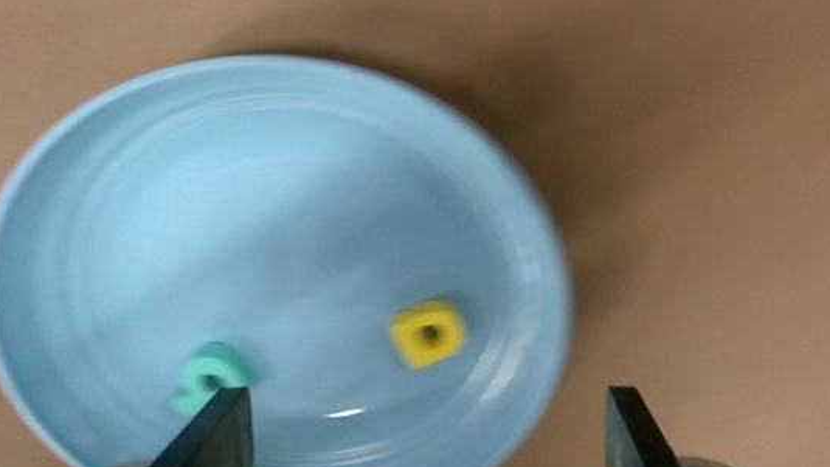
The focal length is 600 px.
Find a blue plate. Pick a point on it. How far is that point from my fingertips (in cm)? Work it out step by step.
Where the fingertips would meet: at (430, 400), depth ≈ 16.4 cm
Blue plate: at (200, 197), depth ≈ 21.0 cm
Ahead = object depth − fingertip depth = 21.0 − 16.4 = 4.6 cm
Right of the fingertips ≈ -8.3 cm
Down from the fingertips ≈ -5.3 cm
Distance = √(ahead² + right² + down²) = √(4.6² + (-8.3)² + (-5.3)²) = 10.9 cm
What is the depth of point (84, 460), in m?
0.219
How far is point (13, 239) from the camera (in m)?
0.192
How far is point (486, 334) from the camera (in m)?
0.235
